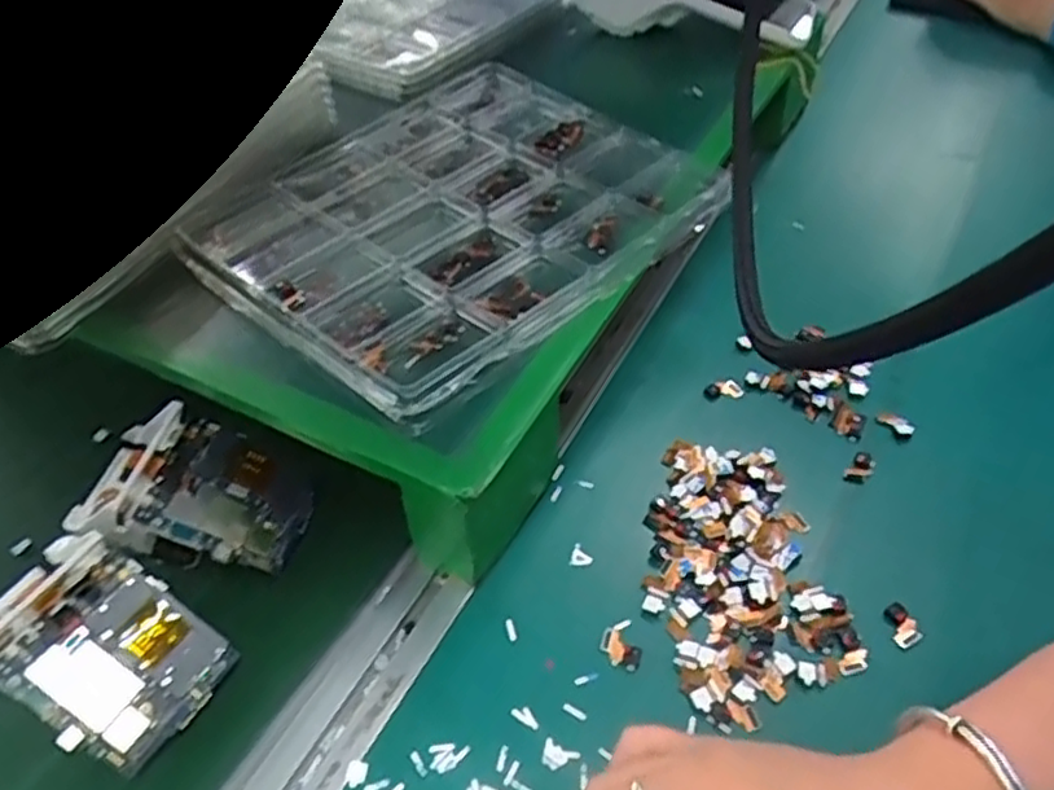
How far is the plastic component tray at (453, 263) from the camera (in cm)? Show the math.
Edge pixels: (177, 252), (726, 176)
True size: about 35.2 cm
Size in pixels = sqrt((726 - 177)^2 + (252 - 176)^2) = 554 px
Focal length: about 810 px
Distance from the camera = focal length * true size / size in pixels = 810 * 35.2 / 554 = 51.5 cm
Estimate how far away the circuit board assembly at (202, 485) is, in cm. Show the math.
Edge pixels: (112, 457), (291, 554)
True size: about 11.2 cm
Size in pixels = sqrt((291 - 112)^2 + (554 - 457)^2) = 204 px
Distance from the camera = focal length * true size / size in pixels = 810 * 11.2 / 204 = 44.5 cm
